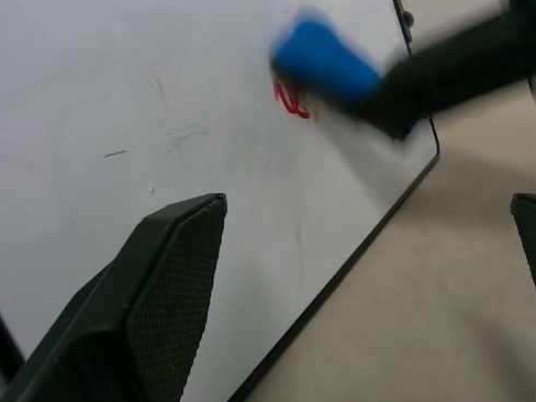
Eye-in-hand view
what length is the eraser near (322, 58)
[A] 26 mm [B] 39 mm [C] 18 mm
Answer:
B
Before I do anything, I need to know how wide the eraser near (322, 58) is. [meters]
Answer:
0.023 m
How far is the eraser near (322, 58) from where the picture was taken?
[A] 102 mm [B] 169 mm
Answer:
B
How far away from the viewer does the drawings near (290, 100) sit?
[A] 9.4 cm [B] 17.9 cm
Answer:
B
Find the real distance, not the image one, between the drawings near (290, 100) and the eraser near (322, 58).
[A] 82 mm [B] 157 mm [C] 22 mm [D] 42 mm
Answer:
C
